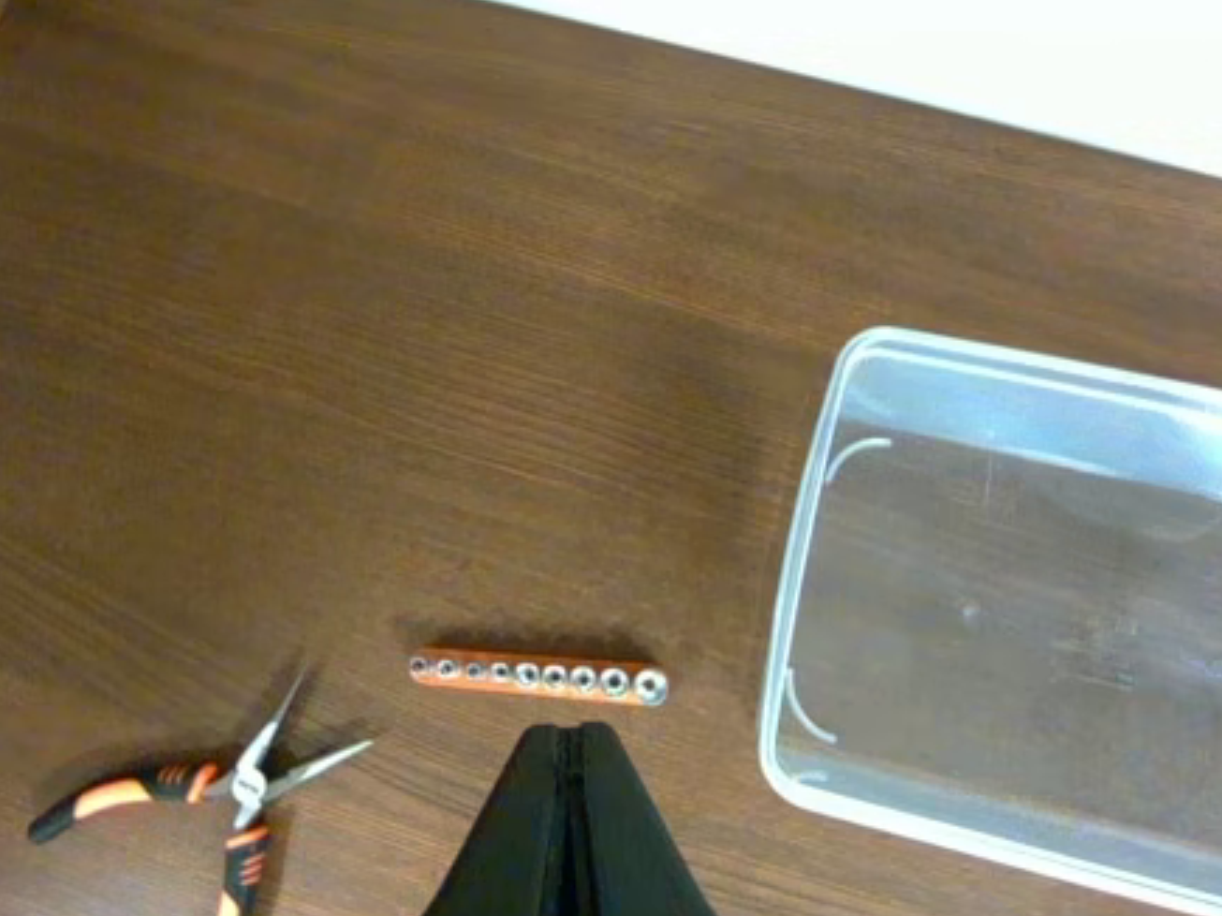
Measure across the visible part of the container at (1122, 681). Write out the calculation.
True span ≈ 23.9 cm
Opposite edges: (1102, 888), (1202, 390)
Span in pixels = √((1202 − 1102)² + (888 − 390)²) = 508 px
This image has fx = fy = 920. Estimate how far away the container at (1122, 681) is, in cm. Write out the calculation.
Depth = focal length × true span / span in pixels = 920 × 23.9 / 508 = 43.3 cm
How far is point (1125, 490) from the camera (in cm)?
43.8
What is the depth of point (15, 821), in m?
0.44
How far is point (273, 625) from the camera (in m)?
0.45
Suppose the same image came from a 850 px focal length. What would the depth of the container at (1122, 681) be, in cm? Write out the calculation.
Depth = focal length × true span / span in pixels = 850 × 23.9 / 508 = 40.0 cm
